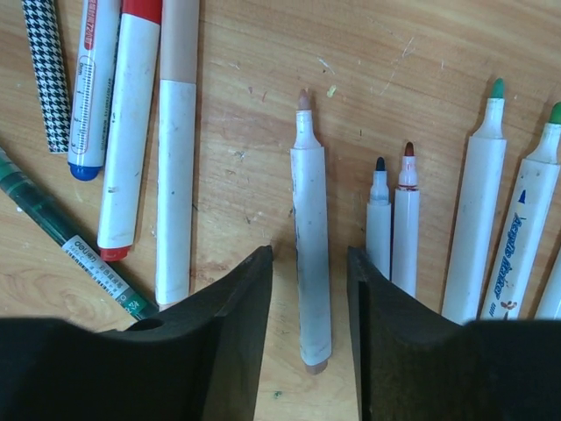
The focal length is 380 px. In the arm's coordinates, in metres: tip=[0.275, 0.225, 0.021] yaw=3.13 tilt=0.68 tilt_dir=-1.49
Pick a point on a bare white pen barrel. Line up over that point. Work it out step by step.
Bare white pen barrel: at (309, 193)
Spot straight below the gripper: (309, 257)
Error right in the picture ≈ 0.001 m
Error up in the picture ≈ 0.027 m
Picture right, in the arm's axes = (cos(yaw), sin(yaw)) = (cos(3.13), sin(3.13)) = (-1.000, 0.012)
Picture up, in the arm's axes = (-sin(yaw), cos(yaw)) = (-0.012, -1.000)
Move = error right × picture right + error up × picture up = 0.001 × (-1.000, 0.012) + 0.027 × (-0.012, -1.000) = (-0.001, -0.027) m
New position = tip + move = (0.275, 0.225) + (-0.001, -0.027) = (0.274, 0.198) m
Length of the move = √((-0.001)² + (-0.027)²) = 0.027 m
Lined up to begin with (within 0.02 m)? 0.027 ≥ 0.02, so no
